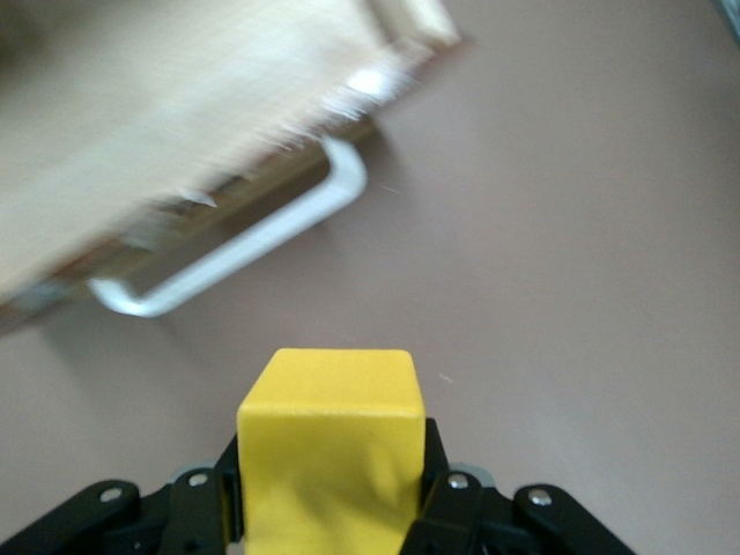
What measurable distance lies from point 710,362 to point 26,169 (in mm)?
614

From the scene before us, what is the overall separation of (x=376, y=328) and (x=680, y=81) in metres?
0.383

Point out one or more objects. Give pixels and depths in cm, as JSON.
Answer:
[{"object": "block", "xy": [330, 444], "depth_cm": 11.8}]

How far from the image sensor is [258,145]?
226 mm

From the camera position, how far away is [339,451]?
118 millimetres

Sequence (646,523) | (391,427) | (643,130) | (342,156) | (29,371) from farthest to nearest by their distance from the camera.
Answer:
(646,523) > (643,130) > (29,371) > (342,156) > (391,427)

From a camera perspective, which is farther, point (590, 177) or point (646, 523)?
point (646, 523)

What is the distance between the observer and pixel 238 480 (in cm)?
12.3

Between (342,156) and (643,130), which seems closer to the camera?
(342,156)

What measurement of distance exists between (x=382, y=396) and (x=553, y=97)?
1.308 feet

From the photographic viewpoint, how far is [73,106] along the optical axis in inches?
10.81

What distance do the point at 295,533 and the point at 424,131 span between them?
1.199 feet

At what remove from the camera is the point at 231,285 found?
1.342ft

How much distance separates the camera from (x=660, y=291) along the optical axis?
1.469 feet

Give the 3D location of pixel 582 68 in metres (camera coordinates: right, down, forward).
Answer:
(0.200, -0.201, 0.423)

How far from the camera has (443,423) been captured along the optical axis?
43.7 centimetres

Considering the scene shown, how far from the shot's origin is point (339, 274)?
0.417 metres

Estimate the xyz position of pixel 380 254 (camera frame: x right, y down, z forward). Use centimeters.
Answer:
(0.8, -2.3, 41.9)
